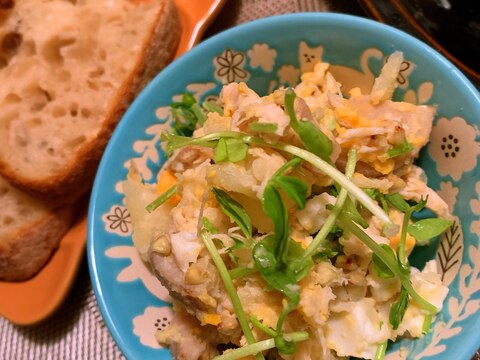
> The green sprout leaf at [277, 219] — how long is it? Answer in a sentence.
The object referred to as the green sprout leaf at [277, 219] is roughly 26mm long.
